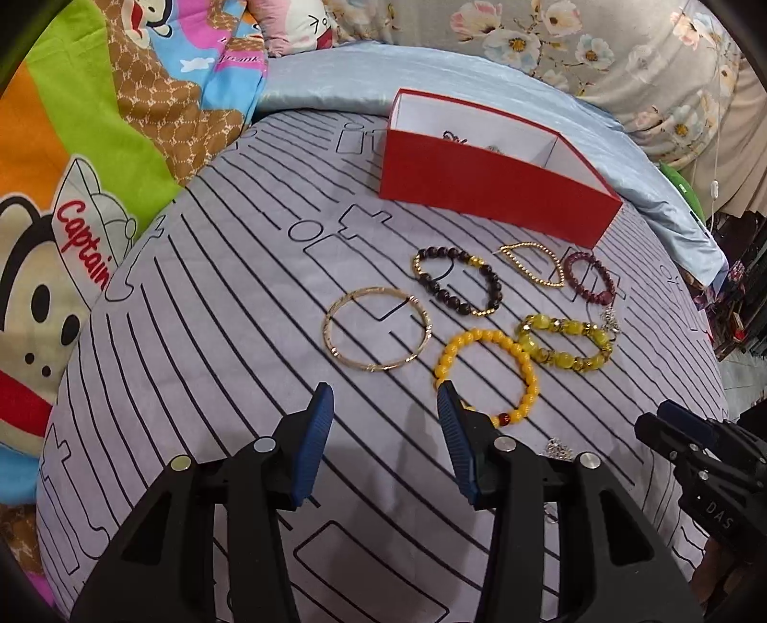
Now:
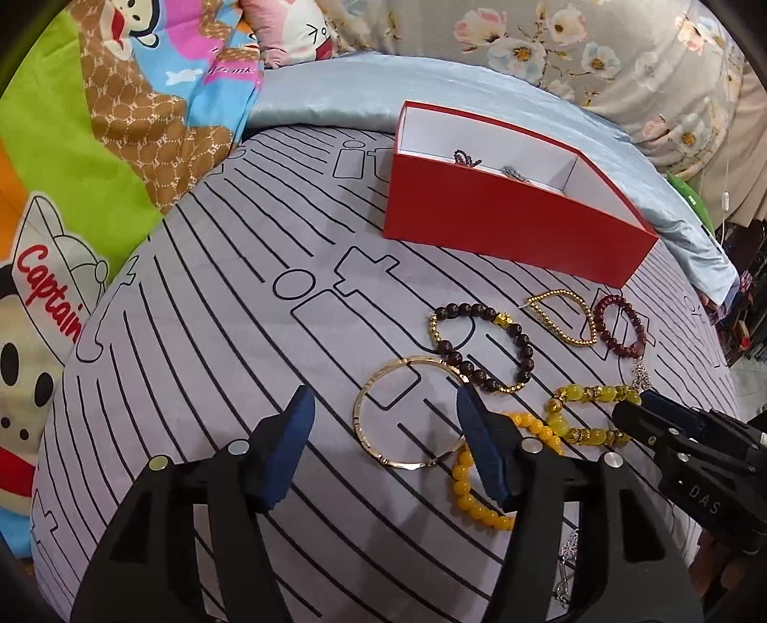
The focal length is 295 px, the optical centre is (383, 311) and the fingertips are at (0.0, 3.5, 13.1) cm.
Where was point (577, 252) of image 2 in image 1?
[547, 213]
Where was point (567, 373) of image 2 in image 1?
[535, 306]
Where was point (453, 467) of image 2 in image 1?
[435, 367]
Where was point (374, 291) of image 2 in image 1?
[371, 236]
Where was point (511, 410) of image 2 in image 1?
[484, 328]
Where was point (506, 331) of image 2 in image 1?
[479, 270]
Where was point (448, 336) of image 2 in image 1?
[430, 270]
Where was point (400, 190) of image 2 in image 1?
[393, 159]
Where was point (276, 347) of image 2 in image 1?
[292, 275]
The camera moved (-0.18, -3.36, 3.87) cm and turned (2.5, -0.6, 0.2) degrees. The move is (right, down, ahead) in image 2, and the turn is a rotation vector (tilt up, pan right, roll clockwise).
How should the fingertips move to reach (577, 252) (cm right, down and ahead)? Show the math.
In image 1: (547, 213)
Lens distortion: too large to triangulate
Depth ~ 18.9 cm
Right of the camera ~ 15.0 cm
Down from the camera ~ -4.5 cm
From the fingertips = (right, down, depth) - fingertips = (15.0, -4.5, 18.9) - (0.0, 3.5, 13.1) = (15.0, -8.0, 5.8) cm
Would closing now pinch that exact spot? no
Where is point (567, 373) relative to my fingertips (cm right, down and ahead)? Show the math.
In image 1: (535, 306)
Lens distortion: too large to triangulate
Depth ~ 15.5 cm
Right of the camera ~ 11.4 cm
Down from the camera ~ 3.9 cm
From the fingertips = (right, down, depth) - fingertips = (11.4, 3.9, 15.5) - (0.0, 3.5, 13.1) = (11.4, 0.4, 2.4) cm
Would closing now pinch that exact spot? no
